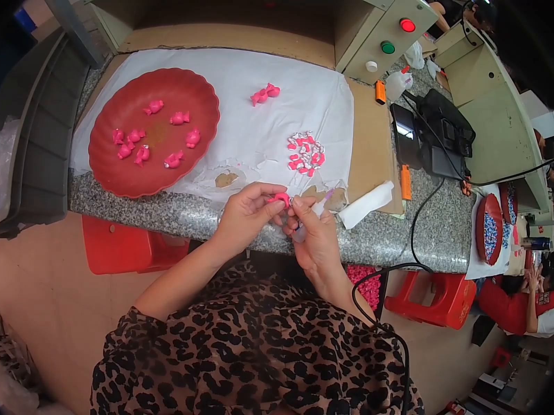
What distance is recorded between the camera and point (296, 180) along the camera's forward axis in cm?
35.4

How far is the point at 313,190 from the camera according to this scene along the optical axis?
35.9cm

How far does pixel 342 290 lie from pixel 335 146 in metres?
0.25

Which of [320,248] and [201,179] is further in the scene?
[201,179]

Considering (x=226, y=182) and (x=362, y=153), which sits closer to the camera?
(x=226, y=182)

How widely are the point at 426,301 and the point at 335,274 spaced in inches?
65.47

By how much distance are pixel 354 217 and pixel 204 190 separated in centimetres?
26.7

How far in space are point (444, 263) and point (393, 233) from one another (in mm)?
226

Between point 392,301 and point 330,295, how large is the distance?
3.844ft

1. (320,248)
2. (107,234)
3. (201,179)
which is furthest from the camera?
(107,234)

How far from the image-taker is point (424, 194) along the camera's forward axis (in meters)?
0.43

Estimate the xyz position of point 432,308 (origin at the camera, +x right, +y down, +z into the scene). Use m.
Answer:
(0.865, 0.524, 0.829)

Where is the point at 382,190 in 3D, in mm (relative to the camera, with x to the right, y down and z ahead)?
(205, -35, 378)

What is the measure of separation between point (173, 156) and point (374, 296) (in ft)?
4.08

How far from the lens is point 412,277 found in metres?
1.07

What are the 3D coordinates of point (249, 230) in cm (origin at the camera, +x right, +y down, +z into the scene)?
(-3.7, 3.1, 28.4)

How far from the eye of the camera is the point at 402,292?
109.8cm

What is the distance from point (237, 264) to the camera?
452mm

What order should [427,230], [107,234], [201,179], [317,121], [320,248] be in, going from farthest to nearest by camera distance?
[107,234] → [427,230] → [317,121] → [201,179] → [320,248]

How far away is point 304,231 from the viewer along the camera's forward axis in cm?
29.9

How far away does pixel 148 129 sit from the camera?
328mm

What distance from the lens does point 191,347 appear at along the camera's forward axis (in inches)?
7.26

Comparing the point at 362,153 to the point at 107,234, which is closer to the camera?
the point at 362,153
